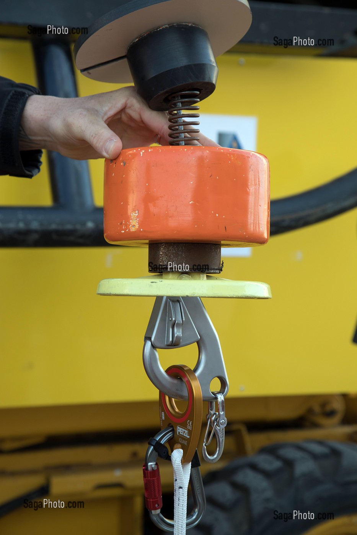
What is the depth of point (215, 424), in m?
0.714
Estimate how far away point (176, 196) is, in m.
0.663
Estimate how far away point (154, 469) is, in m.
0.713
